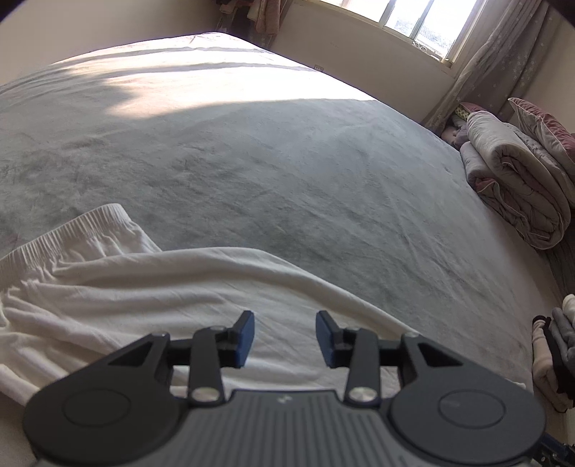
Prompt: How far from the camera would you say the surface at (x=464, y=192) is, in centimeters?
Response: 69 cm

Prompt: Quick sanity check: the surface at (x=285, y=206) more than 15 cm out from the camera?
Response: yes

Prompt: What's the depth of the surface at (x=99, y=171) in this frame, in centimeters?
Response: 26 cm

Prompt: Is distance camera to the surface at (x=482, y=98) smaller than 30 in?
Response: no

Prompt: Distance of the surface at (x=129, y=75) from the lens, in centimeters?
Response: 49 cm

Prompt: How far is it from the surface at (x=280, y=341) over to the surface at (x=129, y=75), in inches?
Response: 28 in

